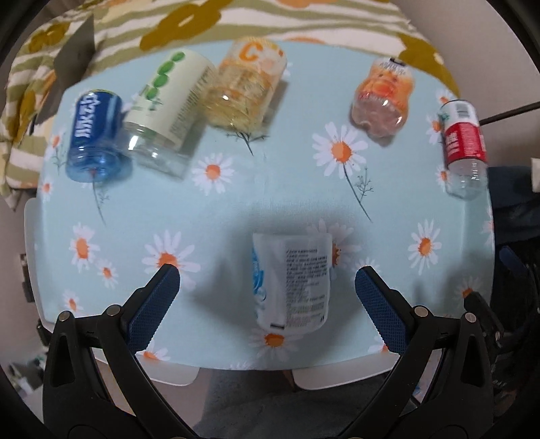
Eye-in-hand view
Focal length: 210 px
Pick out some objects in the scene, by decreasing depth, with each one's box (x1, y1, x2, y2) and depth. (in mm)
1. orange drink bottle: [205, 37, 287, 133], 143 mm
2. green white bottle: [118, 49, 216, 177], 137 mm
3. white plastic bottle: [252, 233, 332, 335], 130 mm

